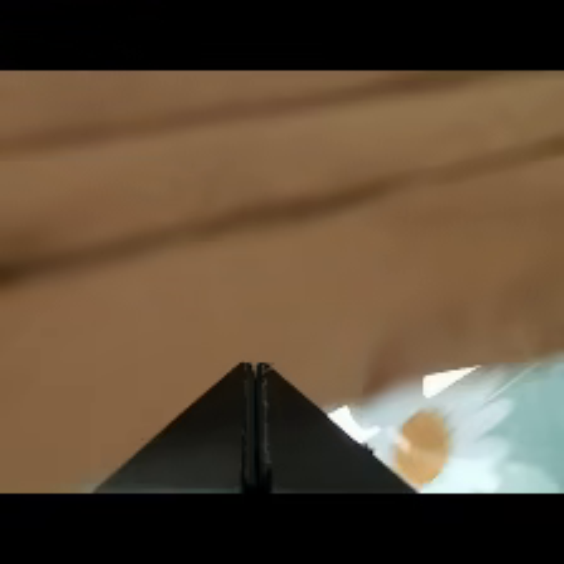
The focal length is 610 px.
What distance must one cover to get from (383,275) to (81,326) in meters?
0.136

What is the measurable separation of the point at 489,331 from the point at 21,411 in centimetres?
22.7

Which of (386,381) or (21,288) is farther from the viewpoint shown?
(386,381)

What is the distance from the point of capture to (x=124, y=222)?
0.223 metres

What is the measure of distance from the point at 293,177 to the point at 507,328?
0.150 m

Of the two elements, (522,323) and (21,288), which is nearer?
(21,288)

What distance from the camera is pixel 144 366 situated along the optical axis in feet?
0.761

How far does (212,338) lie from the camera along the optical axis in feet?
0.799

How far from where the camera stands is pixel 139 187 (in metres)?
0.224

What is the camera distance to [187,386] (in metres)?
0.241

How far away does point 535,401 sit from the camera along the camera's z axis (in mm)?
336

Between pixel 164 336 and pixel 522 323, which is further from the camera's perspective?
pixel 522 323

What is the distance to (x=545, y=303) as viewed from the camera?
0.330 metres

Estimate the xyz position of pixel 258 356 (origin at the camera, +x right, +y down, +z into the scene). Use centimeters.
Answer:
(-0.2, 2.7, 25.4)

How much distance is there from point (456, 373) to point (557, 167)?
12.4cm

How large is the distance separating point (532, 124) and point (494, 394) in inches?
5.56

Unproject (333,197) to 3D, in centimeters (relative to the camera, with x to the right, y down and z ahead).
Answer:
(3.1, -4.1, 26.1)

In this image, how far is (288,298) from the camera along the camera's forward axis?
0.257m

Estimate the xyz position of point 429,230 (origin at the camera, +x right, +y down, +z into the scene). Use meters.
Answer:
(0.079, -0.029, 0.287)

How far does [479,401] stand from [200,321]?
0.538 ft

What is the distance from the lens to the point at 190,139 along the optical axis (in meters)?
0.231
